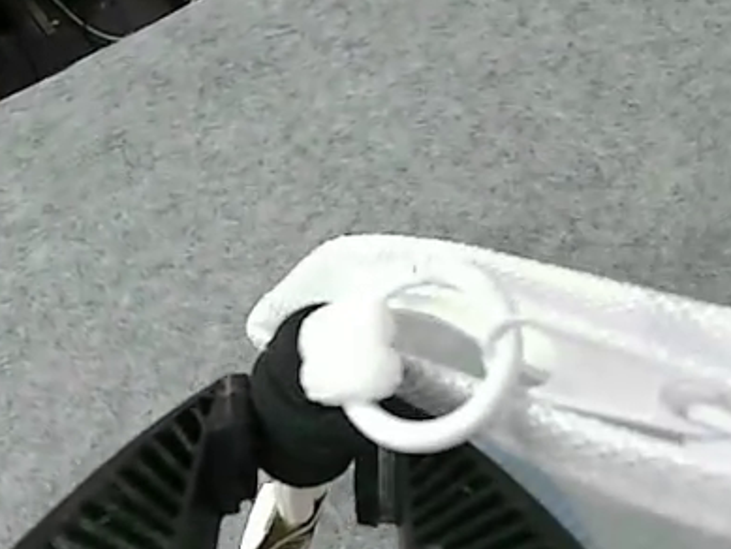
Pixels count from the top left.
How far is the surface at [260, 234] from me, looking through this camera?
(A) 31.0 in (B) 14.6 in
B
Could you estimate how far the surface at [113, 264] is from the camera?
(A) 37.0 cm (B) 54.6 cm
A
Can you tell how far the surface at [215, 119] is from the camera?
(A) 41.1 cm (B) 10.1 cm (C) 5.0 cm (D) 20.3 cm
A
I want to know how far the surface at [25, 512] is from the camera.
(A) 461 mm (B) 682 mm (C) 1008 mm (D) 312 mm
D
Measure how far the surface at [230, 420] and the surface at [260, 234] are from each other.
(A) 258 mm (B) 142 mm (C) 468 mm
A
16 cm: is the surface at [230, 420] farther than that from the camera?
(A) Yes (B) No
B
